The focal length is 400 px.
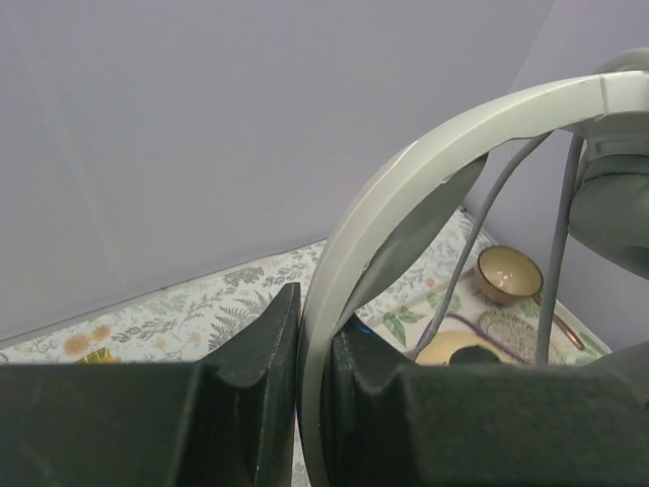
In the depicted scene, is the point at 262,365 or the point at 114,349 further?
the point at 114,349

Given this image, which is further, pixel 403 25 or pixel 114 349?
pixel 114 349

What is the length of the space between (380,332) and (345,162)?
326 mm

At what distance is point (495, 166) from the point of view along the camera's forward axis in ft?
3.019

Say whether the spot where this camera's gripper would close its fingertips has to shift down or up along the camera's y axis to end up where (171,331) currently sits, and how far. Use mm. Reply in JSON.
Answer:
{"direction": "down", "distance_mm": 130}

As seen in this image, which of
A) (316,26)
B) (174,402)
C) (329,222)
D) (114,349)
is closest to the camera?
(174,402)

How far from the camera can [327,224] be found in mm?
873

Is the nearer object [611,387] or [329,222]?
[611,387]

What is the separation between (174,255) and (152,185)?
16.4 cm

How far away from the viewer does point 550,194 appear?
0.815 meters

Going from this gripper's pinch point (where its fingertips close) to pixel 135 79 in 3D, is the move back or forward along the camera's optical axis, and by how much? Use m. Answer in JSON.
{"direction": "forward", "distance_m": 0.336}

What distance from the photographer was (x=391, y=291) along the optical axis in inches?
31.64

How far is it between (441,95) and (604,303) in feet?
1.696

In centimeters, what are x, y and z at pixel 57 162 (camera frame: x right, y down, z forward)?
(-33.7, -10.9, 51.1)

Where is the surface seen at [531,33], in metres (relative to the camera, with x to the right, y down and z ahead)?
(0.412, -0.407, 0.751)

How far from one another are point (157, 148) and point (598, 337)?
895 mm

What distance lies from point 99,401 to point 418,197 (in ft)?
0.262

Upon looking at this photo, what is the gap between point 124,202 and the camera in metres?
0.598

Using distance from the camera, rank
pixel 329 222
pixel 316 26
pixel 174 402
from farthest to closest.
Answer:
pixel 329 222 → pixel 316 26 → pixel 174 402

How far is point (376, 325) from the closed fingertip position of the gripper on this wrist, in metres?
0.617

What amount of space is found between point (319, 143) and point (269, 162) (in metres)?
0.097

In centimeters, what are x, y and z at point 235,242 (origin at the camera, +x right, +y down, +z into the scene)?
(-15.7, -0.8, 77.6)

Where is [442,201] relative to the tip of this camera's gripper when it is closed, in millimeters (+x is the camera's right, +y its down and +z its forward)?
(34, -30, -46)

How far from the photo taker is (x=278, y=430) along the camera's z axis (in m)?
0.073

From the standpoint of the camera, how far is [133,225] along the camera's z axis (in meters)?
0.637

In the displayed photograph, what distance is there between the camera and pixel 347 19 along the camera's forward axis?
56.1cm

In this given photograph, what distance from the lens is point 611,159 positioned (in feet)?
0.392
